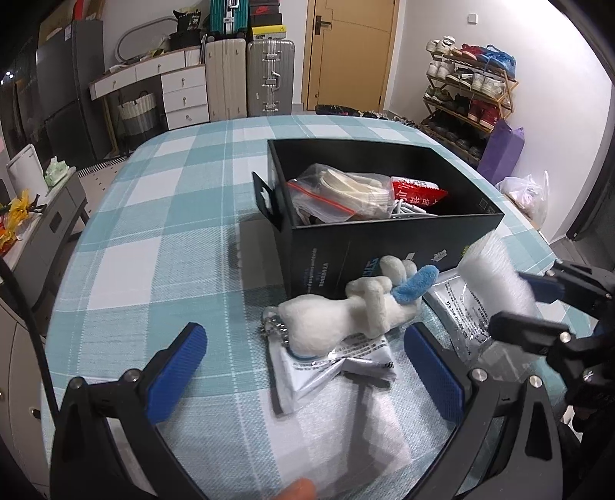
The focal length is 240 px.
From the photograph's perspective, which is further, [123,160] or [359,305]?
[123,160]

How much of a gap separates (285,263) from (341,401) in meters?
0.092

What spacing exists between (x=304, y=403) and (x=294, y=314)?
5.0 centimetres

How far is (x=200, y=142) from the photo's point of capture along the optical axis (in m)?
0.361

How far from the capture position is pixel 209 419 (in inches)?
4.11

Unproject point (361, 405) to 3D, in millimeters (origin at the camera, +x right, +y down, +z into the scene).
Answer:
(33, 89, 118)

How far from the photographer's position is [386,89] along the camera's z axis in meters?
2.005

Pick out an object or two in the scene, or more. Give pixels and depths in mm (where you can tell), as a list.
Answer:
- open black box (384, 239): 130 mm
- white plush toy (346, 314): 130 mm
- clear plastic packet (461, 308)
- shoe rack (469, 96): 1057 mm

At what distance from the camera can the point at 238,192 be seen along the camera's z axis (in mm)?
252

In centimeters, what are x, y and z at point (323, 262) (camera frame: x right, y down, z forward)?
(1.0, 0.4, 13.1)

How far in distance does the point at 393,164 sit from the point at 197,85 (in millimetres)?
1789

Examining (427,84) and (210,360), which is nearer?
(210,360)

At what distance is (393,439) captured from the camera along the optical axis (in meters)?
0.101

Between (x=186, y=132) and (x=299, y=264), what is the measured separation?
46.1cm

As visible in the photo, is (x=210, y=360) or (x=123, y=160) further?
(x=123, y=160)

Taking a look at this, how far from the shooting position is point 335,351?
12.8 centimetres

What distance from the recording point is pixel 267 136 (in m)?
0.382

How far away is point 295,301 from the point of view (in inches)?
5.24
